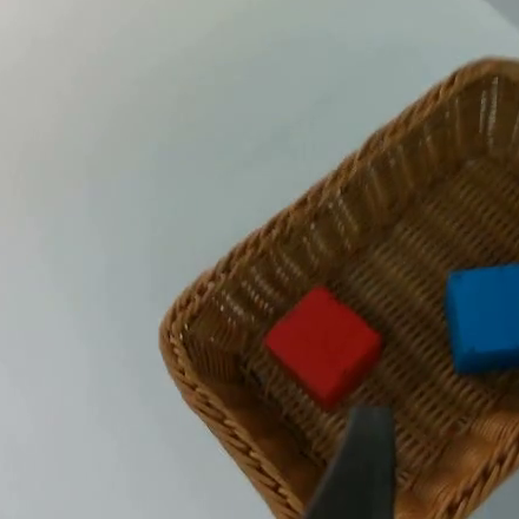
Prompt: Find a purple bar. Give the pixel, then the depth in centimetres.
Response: No purple bar in view.

Prompt: At what distance from the camera does the red cube appear? Round it.
Response: 41 cm.

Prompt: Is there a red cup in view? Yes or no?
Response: No.

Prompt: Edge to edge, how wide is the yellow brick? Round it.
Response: Not in the image.

